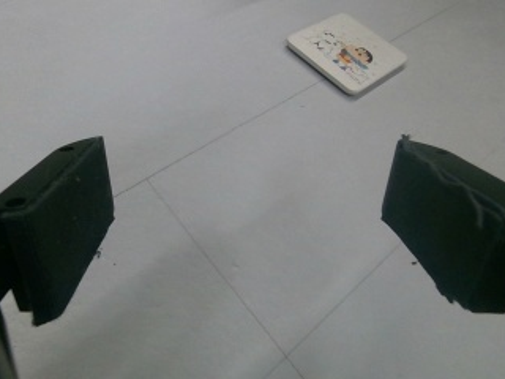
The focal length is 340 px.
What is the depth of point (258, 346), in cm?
12.5
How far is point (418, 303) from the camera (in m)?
0.139
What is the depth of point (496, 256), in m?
0.062
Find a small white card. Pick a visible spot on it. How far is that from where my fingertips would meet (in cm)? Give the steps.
Where the fingertips would meet: pixel (240, 174), depth ≈ 10.8 cm
Small white card: pixel (343, 49), depth ≈ 20.7 cm
Forward = object depth - fingertip depth = 20.7 - 10.8 = 9.9 cm
Right of the fingertips ≈ 6.6 cm
Down from the fingertips ≈ -8.0 cm
Distance = √(forward² + right² + down²) = √(9.9² + 6.6² + (-8.0)²) = 14.3 cm
